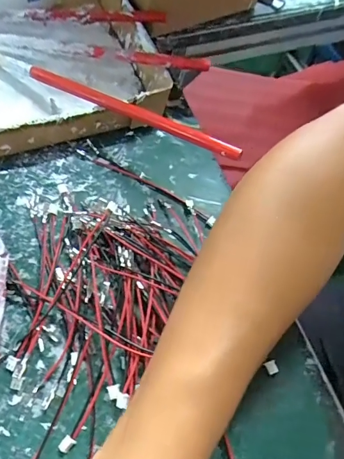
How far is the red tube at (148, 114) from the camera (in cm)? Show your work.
Opposite edges: (29, 70), (241, 154)
Real size ~ 18.4 cm
Size in pixels = sqrt((241 - 29)**2 + (154 - 70)**2) = 228 px
Focal length ~ 380 px
Depth = focal length * real size / size in pixels = 380 * 18.4 / 228 = 30.7 cm
